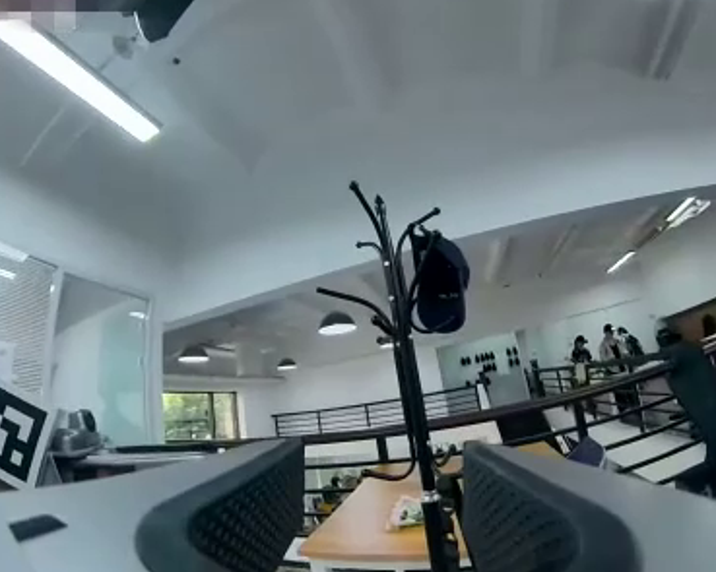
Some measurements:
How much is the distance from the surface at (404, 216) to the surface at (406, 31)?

around 1.5 meters

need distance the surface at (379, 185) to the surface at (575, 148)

around 1.6 meters

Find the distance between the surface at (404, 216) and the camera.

around 2.1 meters

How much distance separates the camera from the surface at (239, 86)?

around 2.2 meters

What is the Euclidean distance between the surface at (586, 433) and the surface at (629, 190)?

around 1.7 meters

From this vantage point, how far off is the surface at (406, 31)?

around 1.9 meters

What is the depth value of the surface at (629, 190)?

around 1.6 meters

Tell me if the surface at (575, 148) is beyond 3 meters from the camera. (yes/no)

no

